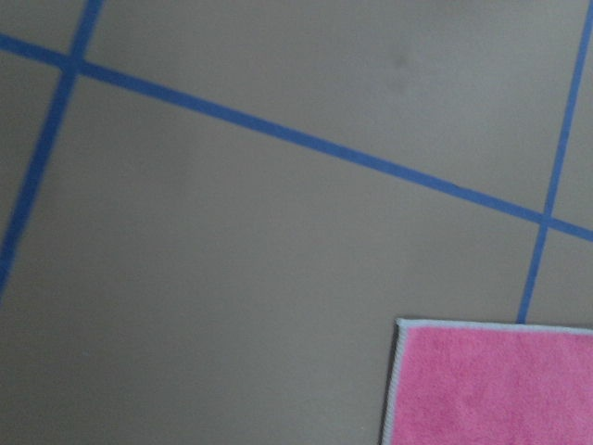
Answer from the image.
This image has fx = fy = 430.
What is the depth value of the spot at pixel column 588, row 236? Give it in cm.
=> 37.8 centimetres
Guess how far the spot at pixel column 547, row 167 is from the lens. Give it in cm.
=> 36.2 centimetres
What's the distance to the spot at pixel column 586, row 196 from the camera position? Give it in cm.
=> 37.6 centimetres
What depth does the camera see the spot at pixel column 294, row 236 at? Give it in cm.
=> 30.1 centimetres
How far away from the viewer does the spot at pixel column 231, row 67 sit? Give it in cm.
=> 28.6 centimetres
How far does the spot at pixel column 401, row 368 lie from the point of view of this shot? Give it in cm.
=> 32.4 centimetres
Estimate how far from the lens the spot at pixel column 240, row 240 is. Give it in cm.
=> 29.1 centimetres
